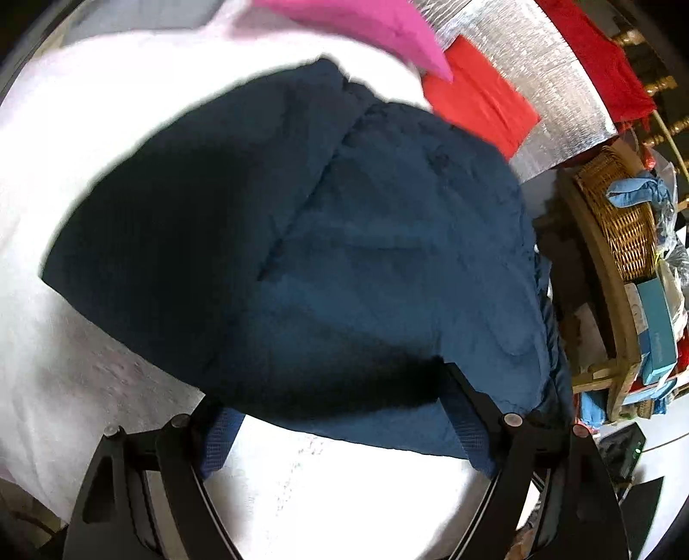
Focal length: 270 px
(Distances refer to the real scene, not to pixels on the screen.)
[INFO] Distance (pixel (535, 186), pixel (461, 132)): 93.8 centimetres.
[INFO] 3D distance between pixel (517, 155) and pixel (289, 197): 104.0 centimetres.
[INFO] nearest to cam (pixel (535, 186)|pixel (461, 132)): Pixel (461, 132).
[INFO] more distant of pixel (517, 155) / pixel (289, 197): Pixel (517, 155).
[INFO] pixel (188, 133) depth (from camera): 8.5 centimetres.
